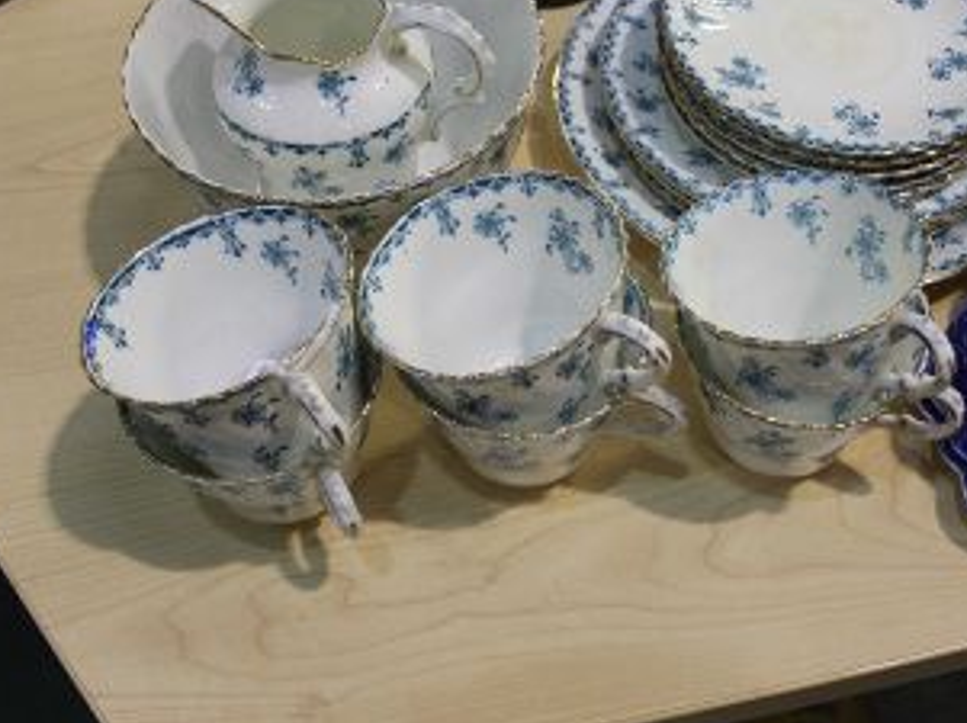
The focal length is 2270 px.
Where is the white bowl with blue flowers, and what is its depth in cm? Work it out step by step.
Location: (383, 162)
Opposite edges: (133, 120), (541, 40)
Span in pixels = √((541 − 133)² + (120 − 40)²) = 416 px
Real span ≈ 16.9 cm
Distance = focal length × real span / span in pixels = 2270 × 16.9 / 416 = 92.2 cm
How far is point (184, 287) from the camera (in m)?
0.85
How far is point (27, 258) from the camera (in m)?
0.92
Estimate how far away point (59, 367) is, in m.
0.89
